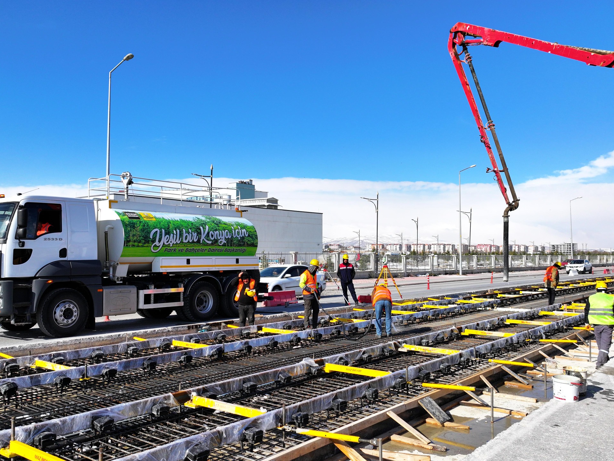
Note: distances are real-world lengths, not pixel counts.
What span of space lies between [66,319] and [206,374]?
5543 mm

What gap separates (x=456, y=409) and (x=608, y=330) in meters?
3.58

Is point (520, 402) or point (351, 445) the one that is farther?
point (520, 402)

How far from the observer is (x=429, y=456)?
198 inches

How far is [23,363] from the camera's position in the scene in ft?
28.3

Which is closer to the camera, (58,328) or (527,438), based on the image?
(527,438)

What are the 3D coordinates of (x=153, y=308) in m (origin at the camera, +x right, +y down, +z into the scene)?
(-4.17, 2.12, 15.04)

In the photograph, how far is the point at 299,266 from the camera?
2105 cm

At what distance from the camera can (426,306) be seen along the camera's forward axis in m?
17.2

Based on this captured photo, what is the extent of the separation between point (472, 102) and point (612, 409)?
74.1 feet

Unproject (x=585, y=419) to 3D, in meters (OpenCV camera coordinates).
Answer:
(3.05, 2.07, 6.00)

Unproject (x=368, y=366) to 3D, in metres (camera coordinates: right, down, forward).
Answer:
(1.05, 2.31, 9.38)

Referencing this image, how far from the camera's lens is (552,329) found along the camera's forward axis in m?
13.2

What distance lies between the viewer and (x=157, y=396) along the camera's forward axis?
6.25 m

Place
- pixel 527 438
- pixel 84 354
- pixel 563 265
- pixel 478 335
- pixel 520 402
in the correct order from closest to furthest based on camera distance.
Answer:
pixel 527 438 → pixel 520 402 → pixel 84 354 → pixel 478 335 → pixel 563 265

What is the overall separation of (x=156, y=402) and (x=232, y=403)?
0.88 meters

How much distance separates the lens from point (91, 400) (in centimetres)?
720

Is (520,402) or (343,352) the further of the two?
(343,352)

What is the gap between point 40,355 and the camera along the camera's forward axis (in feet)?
29.7

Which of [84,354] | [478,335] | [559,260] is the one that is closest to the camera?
[84,354]

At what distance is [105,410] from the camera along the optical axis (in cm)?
583

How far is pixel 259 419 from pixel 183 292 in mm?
10084

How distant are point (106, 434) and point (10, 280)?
7413mm
